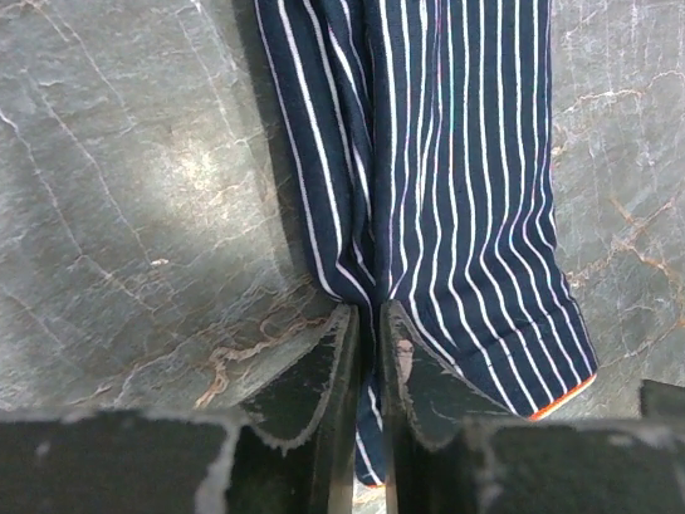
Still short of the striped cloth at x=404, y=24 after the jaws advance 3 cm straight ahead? yep
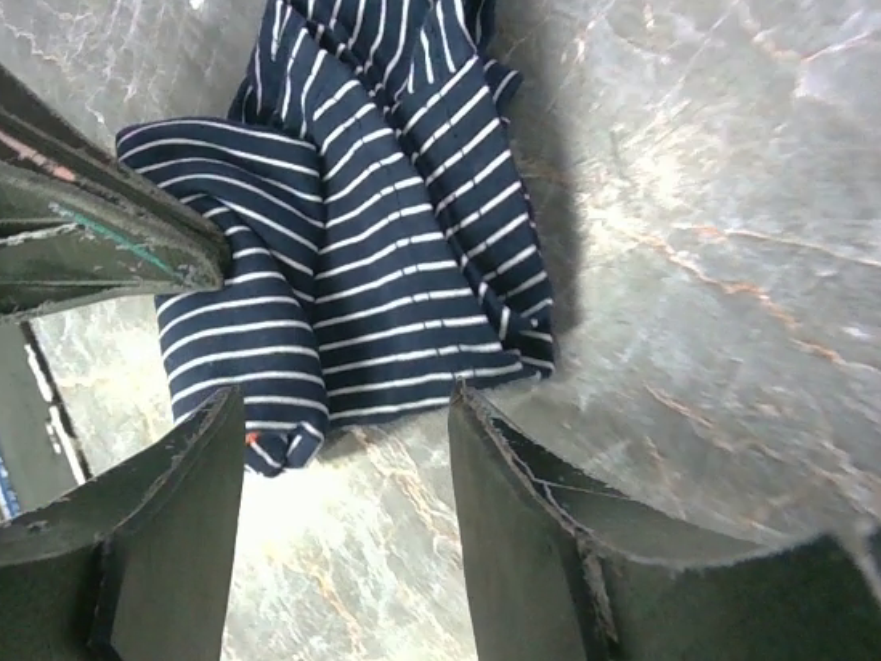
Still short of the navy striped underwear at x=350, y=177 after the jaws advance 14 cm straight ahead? nope
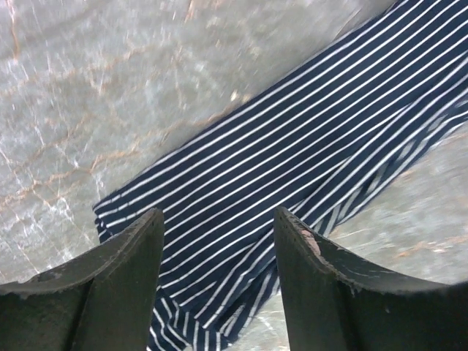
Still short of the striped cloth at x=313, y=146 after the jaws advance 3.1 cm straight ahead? yep
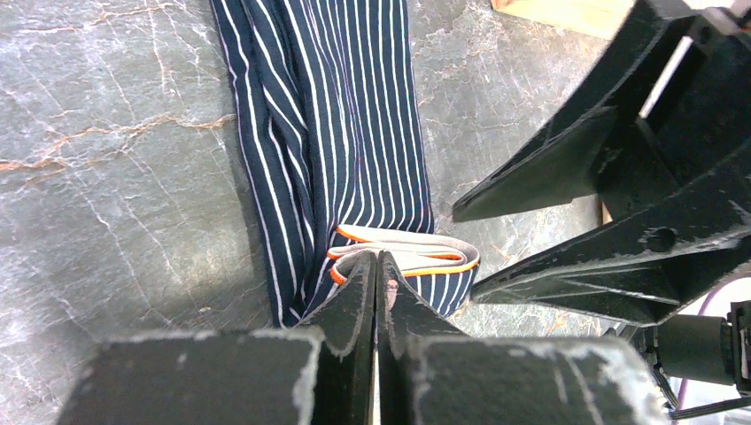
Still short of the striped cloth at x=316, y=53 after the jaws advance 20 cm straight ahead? nope
